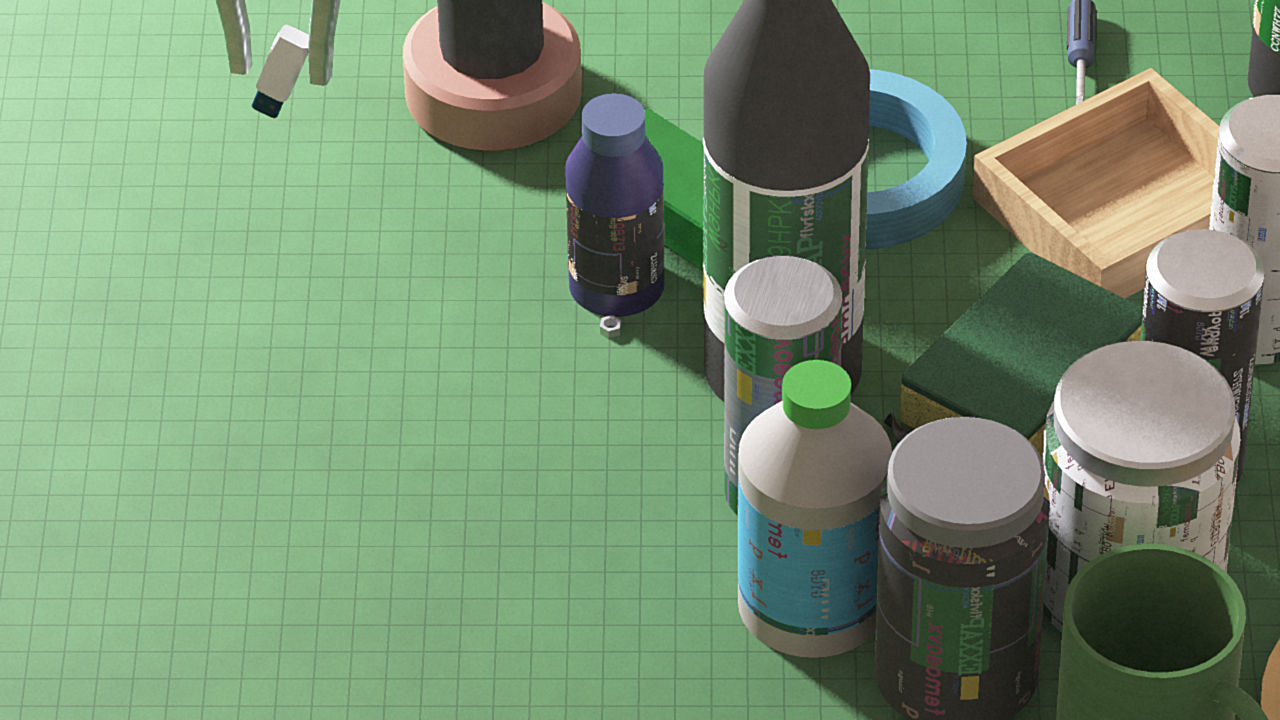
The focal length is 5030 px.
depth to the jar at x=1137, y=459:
7.2 ft
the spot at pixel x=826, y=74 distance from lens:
7.4 ft
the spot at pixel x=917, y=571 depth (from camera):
7.1 ft
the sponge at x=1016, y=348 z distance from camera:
7.8 ft
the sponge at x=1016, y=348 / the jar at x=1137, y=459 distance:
0.6 ft
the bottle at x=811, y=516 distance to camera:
7.3 ft
